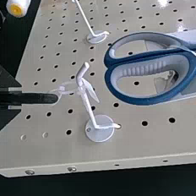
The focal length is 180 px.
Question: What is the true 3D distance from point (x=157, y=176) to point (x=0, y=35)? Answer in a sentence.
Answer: Measured point to point, point (x=157, y=176) and point (x=0, y=35) are 71.4 cm apart.

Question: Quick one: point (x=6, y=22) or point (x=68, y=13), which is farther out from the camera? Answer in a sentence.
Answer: Seen from the camera, of point (x=68, y=13) and point (x=6, y=22) the further one is point (x=6, y=22).

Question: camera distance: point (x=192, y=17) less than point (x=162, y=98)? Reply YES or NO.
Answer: NO

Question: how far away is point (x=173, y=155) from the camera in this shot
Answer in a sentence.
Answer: The distance between the lens and point (x=173, y=155) is 18.0 cm.

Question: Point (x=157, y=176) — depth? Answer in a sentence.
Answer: From the look of it, point (x=157, y=176) is 19.7 cm from the camera.

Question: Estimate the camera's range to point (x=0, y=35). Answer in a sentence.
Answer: From the lens, point (x=0, y=35) is about 67.2 cm away.

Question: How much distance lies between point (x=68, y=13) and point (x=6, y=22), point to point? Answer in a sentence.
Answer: The real-world distance between point (x=68, y=13) and point (x=6, y=22) is approximately 47.3 cm.

